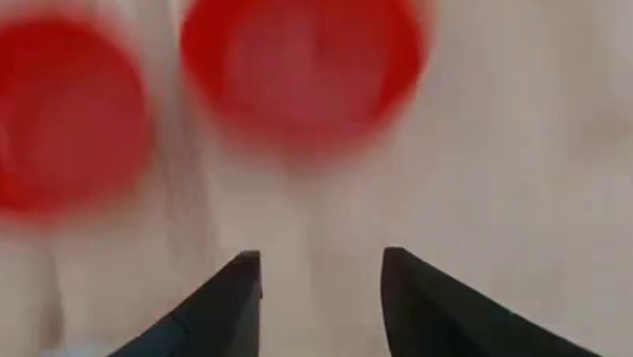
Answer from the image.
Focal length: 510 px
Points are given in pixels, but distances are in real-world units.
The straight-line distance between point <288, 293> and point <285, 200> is 1.9 inches.
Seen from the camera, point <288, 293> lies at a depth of 10.4 inches.
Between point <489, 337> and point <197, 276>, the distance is 8.5 inches.
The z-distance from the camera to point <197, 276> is 10.4 inches.
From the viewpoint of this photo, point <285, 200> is 10.6 inches away.
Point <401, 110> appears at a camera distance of 10.8 inches.
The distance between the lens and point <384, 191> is 10.6 inches.
